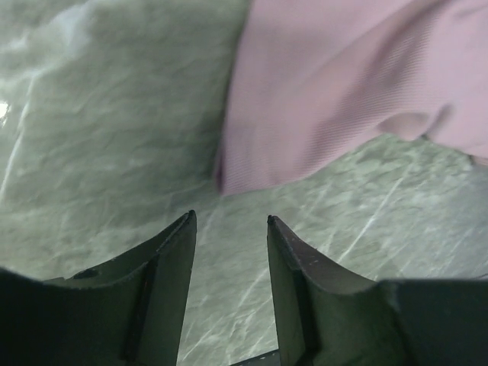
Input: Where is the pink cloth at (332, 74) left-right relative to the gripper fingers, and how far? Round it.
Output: Right 0.05 metres
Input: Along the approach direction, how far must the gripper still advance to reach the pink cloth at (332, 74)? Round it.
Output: Around 0.07 metres
